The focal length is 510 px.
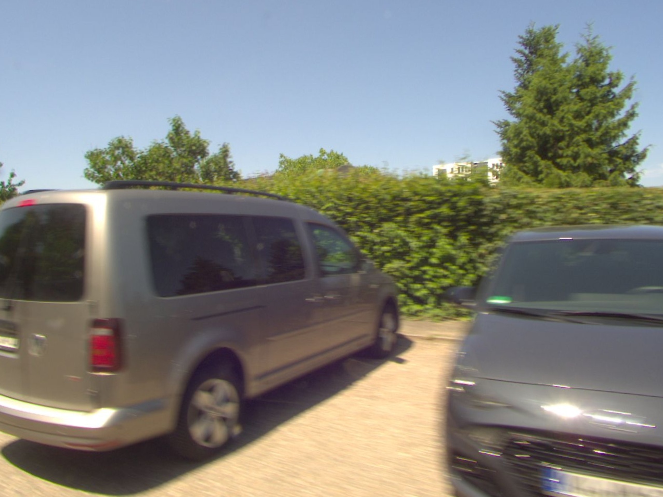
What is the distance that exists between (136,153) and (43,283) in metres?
13.1

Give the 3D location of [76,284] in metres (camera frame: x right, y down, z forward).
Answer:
(-1.42, 0.19, 2.77)

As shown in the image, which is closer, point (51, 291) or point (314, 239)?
point (51, 291)

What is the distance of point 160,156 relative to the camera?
13736 millimetres

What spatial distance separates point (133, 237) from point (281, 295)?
1425 mm

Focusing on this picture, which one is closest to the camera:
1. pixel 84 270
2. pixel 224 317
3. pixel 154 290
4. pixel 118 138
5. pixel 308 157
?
pixel 84 270

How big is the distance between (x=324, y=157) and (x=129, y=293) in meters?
35.8

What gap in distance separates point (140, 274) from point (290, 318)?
5.01 feet

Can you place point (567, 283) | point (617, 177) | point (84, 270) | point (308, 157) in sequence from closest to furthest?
point (84, 270) < point (567, 283) < point (617, 177) < point (308, 157)

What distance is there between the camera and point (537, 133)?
23451 mm

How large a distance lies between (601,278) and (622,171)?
21.0 meters

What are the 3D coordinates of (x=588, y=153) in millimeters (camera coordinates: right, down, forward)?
(10652, -3819, 21657)

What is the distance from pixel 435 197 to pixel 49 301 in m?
6.64

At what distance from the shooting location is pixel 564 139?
76.9 ft

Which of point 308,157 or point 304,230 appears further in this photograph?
point 308,157

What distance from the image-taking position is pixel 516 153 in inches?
943

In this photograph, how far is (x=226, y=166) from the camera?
1466 cm

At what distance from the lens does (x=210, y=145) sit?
14.1m

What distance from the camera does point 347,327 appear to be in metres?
5.21

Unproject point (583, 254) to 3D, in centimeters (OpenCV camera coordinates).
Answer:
(162, 4, 336)

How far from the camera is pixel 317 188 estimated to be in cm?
981

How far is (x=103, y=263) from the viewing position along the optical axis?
291 cm

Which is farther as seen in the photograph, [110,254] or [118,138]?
[118,138]
